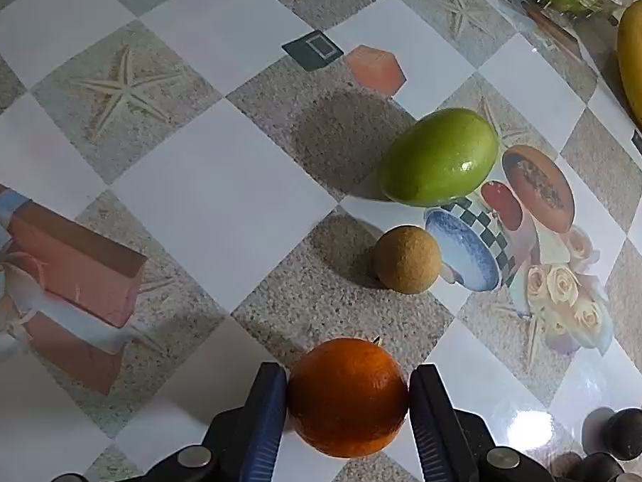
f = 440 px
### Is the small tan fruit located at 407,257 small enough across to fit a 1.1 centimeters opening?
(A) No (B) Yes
A

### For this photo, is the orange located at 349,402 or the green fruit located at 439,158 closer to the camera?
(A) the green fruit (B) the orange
B

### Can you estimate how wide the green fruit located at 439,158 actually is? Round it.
3 centimeters

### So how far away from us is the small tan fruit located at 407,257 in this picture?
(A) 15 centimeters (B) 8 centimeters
A

